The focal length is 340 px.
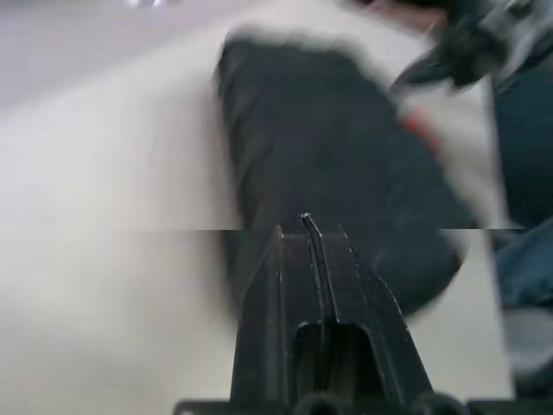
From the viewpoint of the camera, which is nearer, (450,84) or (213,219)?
(213,219)

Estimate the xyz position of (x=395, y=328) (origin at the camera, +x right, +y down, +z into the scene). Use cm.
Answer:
(2.1, 2.2, 6.1)

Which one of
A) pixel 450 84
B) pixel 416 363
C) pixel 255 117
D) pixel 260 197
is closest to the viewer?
pixel 416 363

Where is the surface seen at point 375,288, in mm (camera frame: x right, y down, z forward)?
(20, 16, 67)

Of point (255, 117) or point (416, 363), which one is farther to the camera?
point (255, 117)

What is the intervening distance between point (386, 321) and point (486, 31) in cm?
34.7

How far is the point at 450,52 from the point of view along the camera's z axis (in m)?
0.325

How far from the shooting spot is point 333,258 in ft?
0.230

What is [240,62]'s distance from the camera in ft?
0.866

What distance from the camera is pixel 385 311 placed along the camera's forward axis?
63mm

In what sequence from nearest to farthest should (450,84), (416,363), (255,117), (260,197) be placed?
(416,363) < (260,197) < (255,117) < (450,84)

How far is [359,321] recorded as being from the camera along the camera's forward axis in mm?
59

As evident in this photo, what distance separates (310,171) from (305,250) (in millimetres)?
130

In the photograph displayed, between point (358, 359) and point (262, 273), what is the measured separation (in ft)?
0.078

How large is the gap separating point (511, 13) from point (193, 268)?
341 millimetres

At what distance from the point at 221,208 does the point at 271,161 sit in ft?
0.167

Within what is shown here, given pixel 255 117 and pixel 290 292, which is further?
pixel 255 117

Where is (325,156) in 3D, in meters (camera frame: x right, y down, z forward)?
(0.030, -0.032, 0.209)

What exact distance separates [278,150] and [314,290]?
14.9cm

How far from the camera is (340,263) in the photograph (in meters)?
0.069

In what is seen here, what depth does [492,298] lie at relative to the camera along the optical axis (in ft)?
0.775

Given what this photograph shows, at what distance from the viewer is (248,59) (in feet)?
0.884

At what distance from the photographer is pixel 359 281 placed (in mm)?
67
